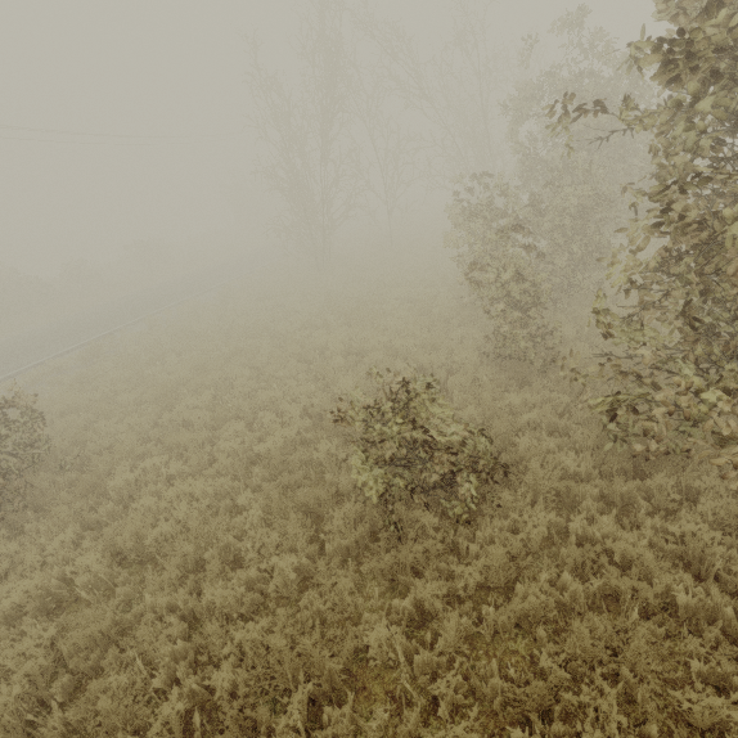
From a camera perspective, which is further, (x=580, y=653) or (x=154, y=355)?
(x=154, y=355)

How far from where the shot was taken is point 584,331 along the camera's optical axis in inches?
406

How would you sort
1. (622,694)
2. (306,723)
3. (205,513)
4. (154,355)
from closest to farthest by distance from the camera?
(622,694) < (306,723) < (205,513) < (154,355)

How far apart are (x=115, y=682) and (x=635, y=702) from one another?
5.34 m

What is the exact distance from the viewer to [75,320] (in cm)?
2237

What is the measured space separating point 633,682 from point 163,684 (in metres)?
4.86

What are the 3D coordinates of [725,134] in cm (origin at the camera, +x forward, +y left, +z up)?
(454, -413, 272)

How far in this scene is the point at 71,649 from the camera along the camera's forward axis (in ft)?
17.2

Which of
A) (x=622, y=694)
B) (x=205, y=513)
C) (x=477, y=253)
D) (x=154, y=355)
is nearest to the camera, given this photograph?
(x=622, y=694)

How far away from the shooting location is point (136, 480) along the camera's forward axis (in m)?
8.74

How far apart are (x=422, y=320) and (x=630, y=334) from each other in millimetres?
7883

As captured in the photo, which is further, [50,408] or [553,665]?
[50,408]

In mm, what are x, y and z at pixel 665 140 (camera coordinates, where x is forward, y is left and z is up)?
(4191, -3146, 2428)

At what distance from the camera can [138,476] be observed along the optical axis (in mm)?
8173

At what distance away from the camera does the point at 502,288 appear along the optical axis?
7.98m

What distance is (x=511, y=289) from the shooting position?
8293 millimetres

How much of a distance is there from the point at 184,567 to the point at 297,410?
145 inches

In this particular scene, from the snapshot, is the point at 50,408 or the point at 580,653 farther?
the point at 50,408

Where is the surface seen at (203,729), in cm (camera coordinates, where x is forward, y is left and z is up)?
(444, 170, -372)

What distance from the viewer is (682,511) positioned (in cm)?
515

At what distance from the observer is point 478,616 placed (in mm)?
4871

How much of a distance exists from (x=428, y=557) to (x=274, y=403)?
5.71 metres
